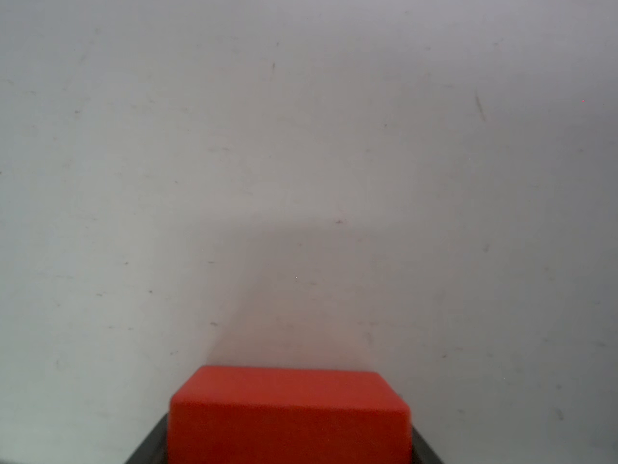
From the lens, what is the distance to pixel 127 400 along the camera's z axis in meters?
0.101

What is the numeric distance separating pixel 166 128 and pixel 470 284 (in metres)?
0.116

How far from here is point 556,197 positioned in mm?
121

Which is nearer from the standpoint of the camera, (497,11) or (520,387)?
(520,387)

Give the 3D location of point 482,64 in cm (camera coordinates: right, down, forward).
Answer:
(6.2, -5.7, 12.8)

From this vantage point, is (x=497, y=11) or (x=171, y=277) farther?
(x=497, y=11)

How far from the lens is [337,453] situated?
72mm

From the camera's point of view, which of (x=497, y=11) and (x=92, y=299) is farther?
(x=497, y=11)

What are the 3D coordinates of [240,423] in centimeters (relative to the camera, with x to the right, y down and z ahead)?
(-1.6, 4.0, 7.1)

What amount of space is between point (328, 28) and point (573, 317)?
0.413 ft

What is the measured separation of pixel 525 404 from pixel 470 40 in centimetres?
12.0

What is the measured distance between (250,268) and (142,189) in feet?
0.150

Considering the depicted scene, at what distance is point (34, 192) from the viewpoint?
0.351 ft

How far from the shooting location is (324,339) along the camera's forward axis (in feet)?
0.356

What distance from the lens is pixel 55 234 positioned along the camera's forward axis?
10.5 centimetres

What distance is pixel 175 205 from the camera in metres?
0.109

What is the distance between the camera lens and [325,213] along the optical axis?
0.371 feet

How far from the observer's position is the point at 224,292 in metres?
0.107

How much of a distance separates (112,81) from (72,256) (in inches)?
2.39

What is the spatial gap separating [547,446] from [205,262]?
124mm

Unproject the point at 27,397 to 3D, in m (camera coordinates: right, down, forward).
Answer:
(-0.094, 0.051, 0.098)
